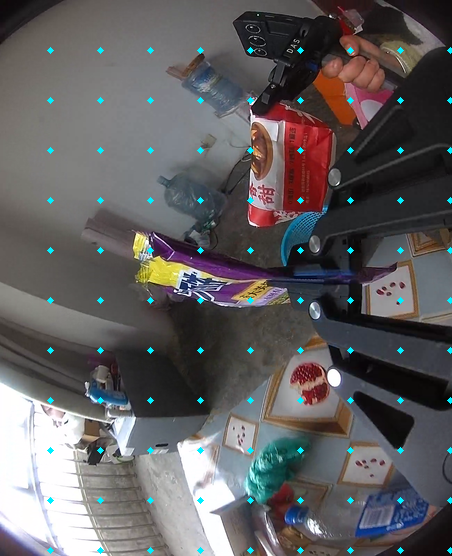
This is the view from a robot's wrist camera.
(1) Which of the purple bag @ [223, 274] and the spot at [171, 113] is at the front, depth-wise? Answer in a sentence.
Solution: Looking at the purple bag @ [223, 274] and the spot at [171, 113], what sits nearer the lens is the purple bag @ [223, 274].
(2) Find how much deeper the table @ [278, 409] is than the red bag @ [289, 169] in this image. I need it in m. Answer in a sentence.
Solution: The table @ [278, 409] is more remote from the camera than the red bag @ [289, 169] by 0.040 meters.
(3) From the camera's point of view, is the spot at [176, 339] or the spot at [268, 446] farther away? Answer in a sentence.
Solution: Of the two, the spot at [268, 446] and the spot at [176, 339], the farther is the spot at [176, 339].
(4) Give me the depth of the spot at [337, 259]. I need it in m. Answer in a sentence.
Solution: The estimated depth of the spot at [337, 259] from the camera is 0.072 meters.
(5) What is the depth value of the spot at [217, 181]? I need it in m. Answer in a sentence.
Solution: The camera depth at the spot at [217, 181] is 1.554 meters.
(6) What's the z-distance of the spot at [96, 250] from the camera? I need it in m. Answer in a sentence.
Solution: The spot at [96, 250] appears at a camera distance of 1.435 meters.
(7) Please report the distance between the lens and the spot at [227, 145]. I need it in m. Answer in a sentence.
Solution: Relative to the camera, the spot at [227, 145] sits at a depth of 1.418 meters.
